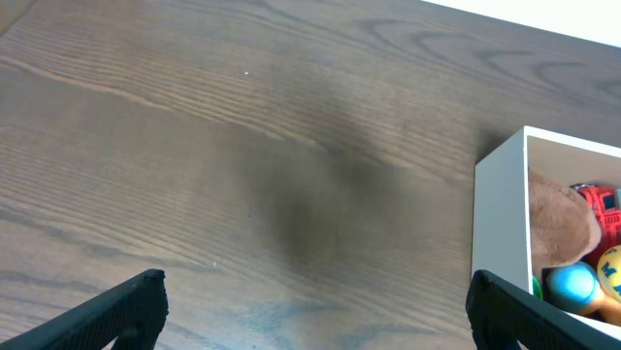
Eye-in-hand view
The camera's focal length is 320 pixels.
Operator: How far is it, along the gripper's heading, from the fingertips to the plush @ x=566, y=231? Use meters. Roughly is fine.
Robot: around 0.19 m
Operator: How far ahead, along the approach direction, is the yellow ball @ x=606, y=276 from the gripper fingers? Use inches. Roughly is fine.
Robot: around 7 in
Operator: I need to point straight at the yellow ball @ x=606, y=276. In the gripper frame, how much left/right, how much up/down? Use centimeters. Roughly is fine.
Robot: right: 29 cm, then down: 16 cm
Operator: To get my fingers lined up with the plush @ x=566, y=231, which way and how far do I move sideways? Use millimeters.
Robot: right: 254 mm
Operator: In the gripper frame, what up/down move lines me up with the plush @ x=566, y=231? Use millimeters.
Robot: down: 116 mm
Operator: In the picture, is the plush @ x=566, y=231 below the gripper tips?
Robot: no
